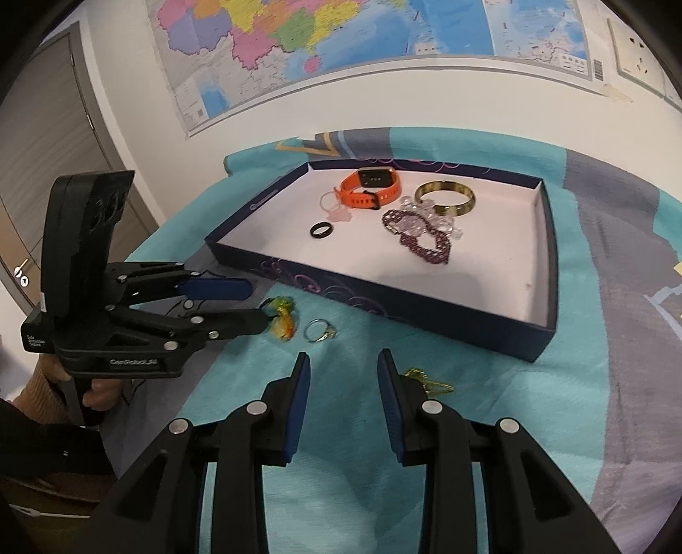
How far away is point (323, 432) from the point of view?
124 mm

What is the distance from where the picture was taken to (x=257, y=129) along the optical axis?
46.0 cm

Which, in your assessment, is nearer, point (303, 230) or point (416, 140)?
point (303, 230)

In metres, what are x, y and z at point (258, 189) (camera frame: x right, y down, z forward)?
(-0.139, -0.177, 0.397)

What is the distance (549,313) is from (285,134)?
520 millimetres

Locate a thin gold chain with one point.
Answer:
(429, 384)

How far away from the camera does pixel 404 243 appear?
0.670 ft

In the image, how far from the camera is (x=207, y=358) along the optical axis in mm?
177

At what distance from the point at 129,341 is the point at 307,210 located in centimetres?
23.2

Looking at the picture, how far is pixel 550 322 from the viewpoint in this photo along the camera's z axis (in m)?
0.101

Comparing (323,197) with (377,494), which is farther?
(323,197)

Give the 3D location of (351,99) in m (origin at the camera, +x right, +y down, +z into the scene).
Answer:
(0.014, -0.309, 0.330)

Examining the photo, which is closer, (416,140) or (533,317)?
(533,317)

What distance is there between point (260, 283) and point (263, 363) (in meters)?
0.081

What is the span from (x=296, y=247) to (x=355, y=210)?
0.073 meters

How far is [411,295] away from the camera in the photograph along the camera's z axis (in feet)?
0.434

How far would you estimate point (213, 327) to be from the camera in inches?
5.49

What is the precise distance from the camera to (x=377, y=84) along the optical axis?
0.290m
